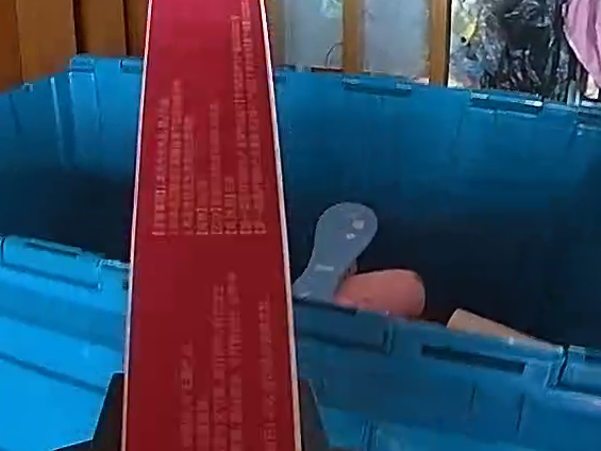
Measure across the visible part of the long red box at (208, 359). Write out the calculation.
Physical size ~ 2.4 cm
Edges: (126, 361), (292, 358)
Apparent size = sqrt((292 - 126)**2 + (361 - 358)**2) = 166 px
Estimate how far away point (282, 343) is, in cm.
9.4
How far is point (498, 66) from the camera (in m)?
3.51
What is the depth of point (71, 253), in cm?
27.0
